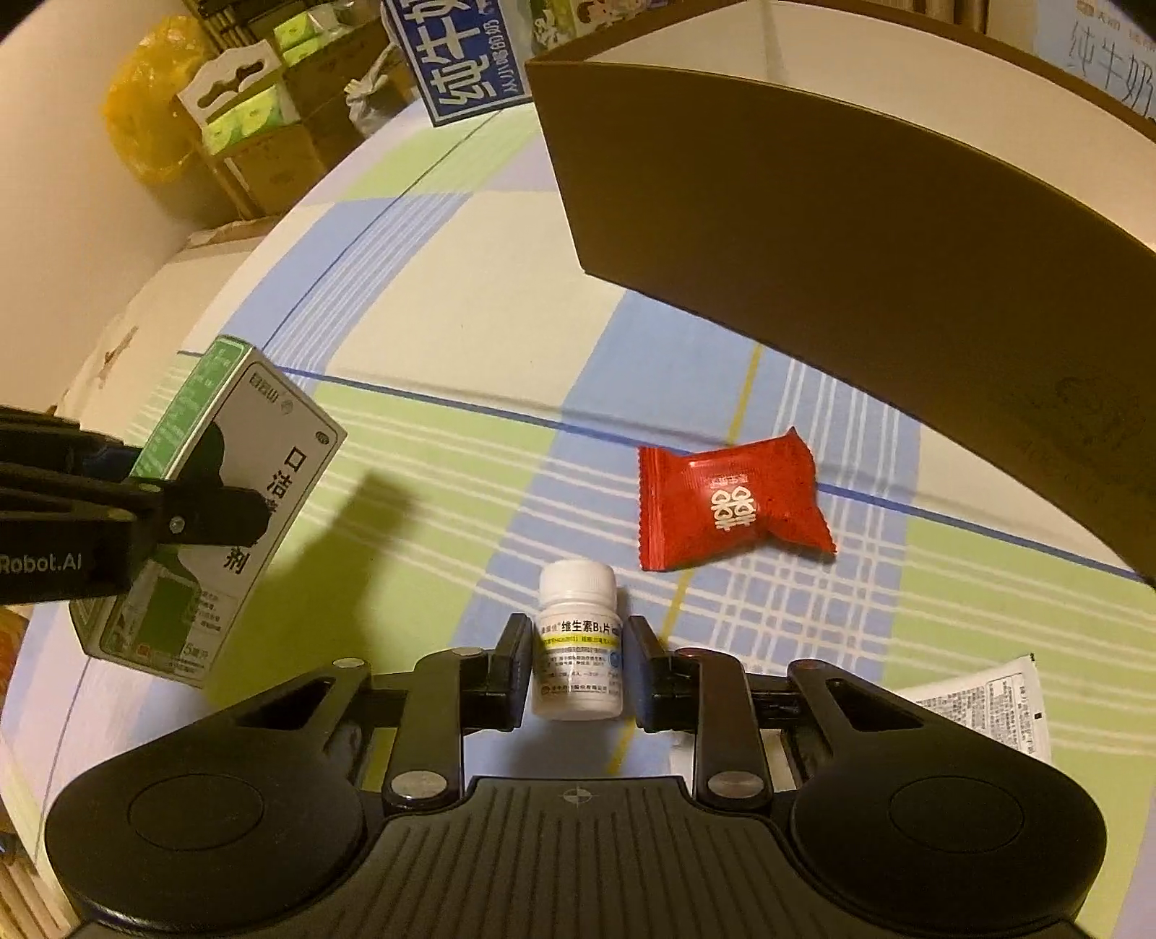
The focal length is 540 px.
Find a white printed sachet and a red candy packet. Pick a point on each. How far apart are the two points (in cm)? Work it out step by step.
White printed sachet: at (982, 708), depth ≈ 12.8 cm
Red candy packet: at (730, 505), depth ≈ 16.9 cm
Offset in the image plane ≈ 10.5 cm
Depth offset = 16.9 - 12.8 = 4.1 cm
Total distance = sqrt(offset in the image plane^2 + depth offset^2) = sqrt(10.5^2 + 4.1^2) = 11.3 cm
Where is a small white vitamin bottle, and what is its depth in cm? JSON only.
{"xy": [578, 650], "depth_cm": 13.3}
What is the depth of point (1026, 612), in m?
0.144
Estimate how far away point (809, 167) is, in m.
0.132
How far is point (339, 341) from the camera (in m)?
0.279
